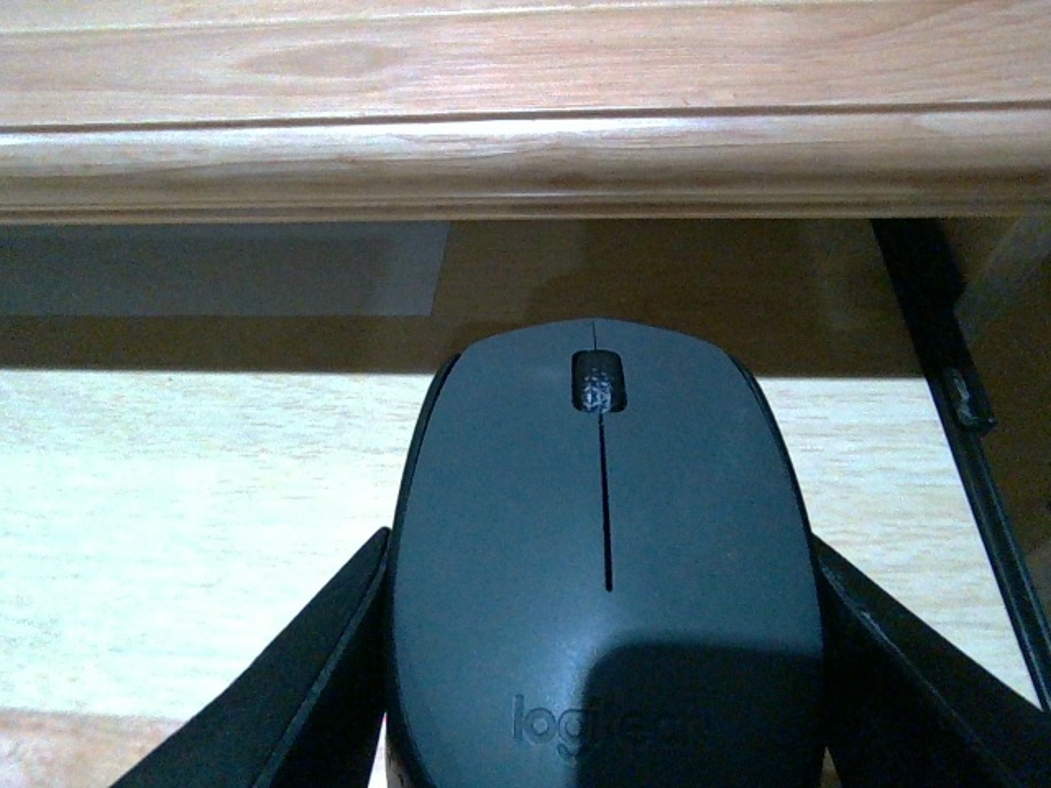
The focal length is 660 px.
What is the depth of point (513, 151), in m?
0.125
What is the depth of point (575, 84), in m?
0.129
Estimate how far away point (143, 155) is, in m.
0.134
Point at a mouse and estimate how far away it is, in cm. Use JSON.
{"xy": [603, 623], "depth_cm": 7.7}
